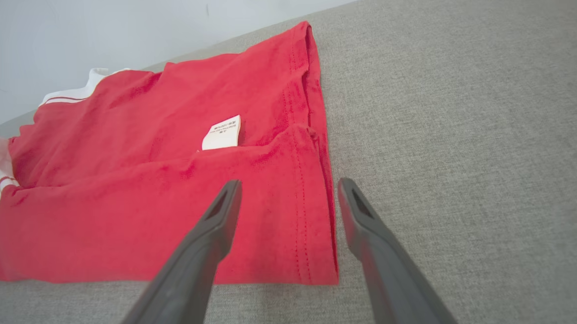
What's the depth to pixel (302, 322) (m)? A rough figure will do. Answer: 0.11 meters
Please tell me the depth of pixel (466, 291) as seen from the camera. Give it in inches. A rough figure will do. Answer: 4 inches
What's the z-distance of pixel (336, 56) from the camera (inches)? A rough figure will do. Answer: 9 inches
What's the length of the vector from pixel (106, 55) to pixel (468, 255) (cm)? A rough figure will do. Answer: 67 centimeters
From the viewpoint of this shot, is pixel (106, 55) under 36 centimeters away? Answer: No
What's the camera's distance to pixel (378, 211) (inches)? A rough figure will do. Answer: 5 inches
